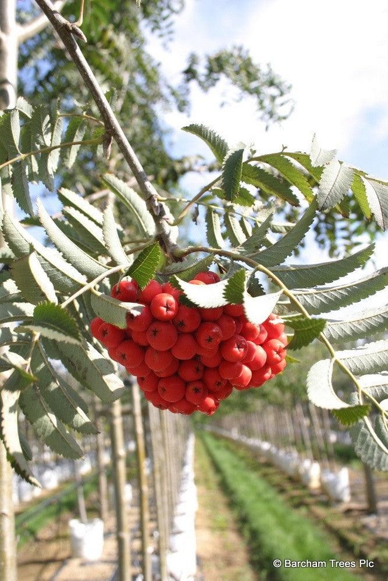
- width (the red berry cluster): 104mm
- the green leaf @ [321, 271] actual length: 50mm
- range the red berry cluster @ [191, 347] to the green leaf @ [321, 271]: 82mm
